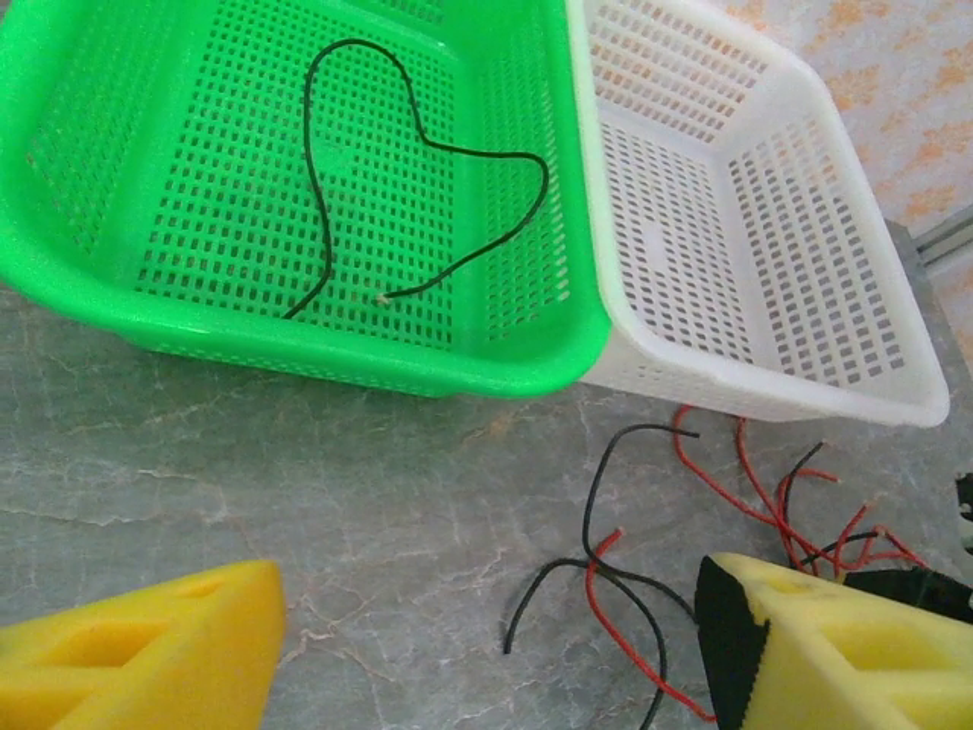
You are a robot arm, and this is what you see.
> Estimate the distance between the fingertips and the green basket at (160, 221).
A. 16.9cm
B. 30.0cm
B
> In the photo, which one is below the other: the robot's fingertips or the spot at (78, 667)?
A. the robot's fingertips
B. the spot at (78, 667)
B
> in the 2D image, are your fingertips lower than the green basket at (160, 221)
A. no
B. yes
B
